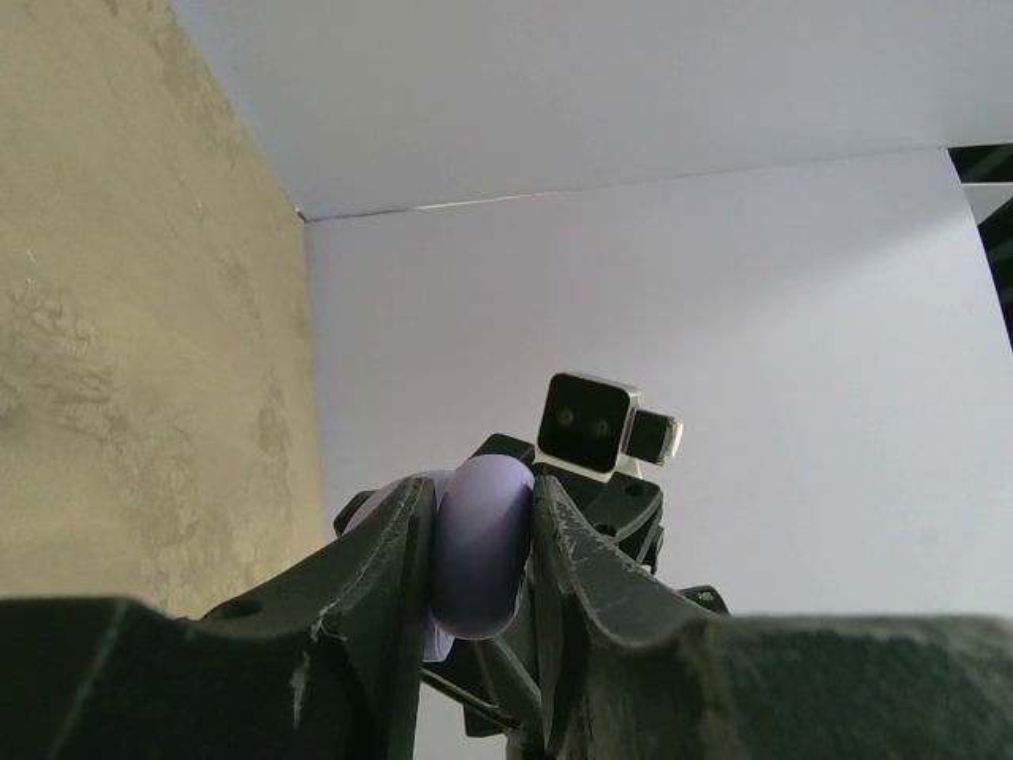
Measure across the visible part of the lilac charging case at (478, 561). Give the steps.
True size ≈ 3.8 cm
Opposite edges: (472, 460), (483, 639)
Size in pixels = √((483 − 472)² + (639 − 460)²) = 179 px
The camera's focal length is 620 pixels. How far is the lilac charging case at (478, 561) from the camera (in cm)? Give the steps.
Distance = focal length × true size / size in pixels = 620 × 3.8 / 179 = 13.2 cm
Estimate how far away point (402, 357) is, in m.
0.777
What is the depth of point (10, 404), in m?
0.253
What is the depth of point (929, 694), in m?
0.030
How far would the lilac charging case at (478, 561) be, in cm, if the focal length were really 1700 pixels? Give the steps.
Distance = focal length × true size / size in pixels = 1700 × 3.8 / 179 = 36.1 cm
